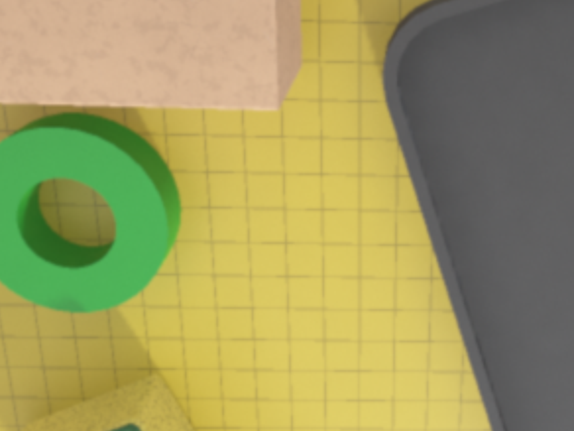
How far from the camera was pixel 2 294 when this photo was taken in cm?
34.1

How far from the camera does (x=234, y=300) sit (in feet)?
1.08

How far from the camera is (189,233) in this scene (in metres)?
0.32

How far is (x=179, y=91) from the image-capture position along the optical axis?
0.24 m

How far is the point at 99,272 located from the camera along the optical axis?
0.31m

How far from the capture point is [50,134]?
0.968 ft
